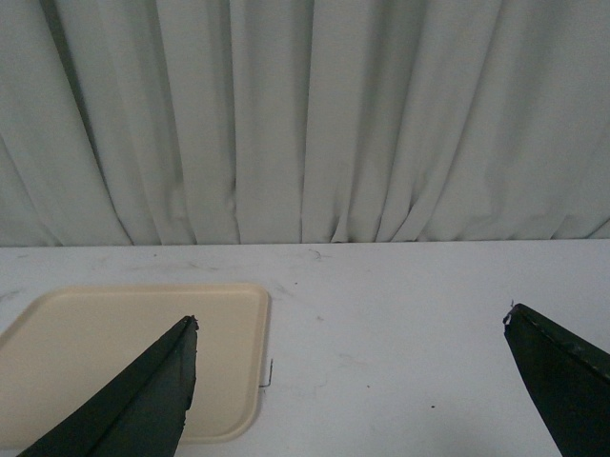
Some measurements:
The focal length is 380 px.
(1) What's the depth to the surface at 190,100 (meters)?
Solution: Approx. 0.459 m
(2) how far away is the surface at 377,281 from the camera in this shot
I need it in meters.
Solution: Approx. 0.536 m
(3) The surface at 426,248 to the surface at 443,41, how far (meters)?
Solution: Approx. 0.304 m
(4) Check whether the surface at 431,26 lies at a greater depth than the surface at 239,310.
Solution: No
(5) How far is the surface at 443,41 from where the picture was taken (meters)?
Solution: Approx. 0.423 m
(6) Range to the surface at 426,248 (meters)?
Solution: Approx. 0.604 m
